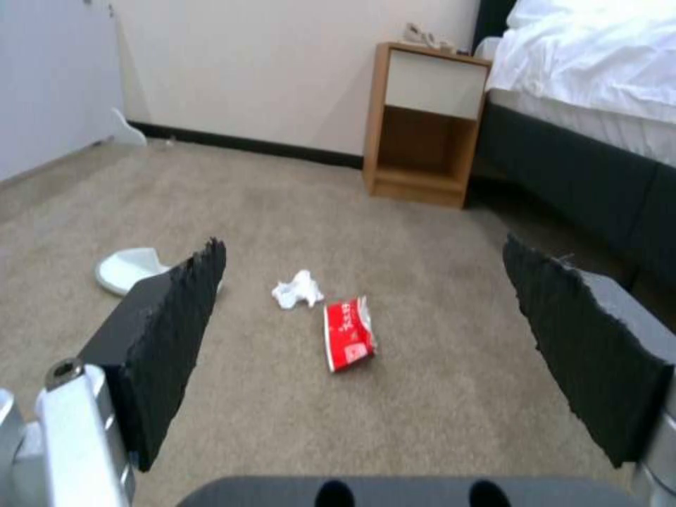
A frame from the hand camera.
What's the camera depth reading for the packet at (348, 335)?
It's about 0.647 meters away.
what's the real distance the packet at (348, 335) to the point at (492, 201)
approx 1.112 meters
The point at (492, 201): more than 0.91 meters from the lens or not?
yes
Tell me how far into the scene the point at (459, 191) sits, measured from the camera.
It's 1.393 meters away.
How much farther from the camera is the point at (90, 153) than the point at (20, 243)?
My estimate is 0.508 meters.
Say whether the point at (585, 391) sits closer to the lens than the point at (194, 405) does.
yes
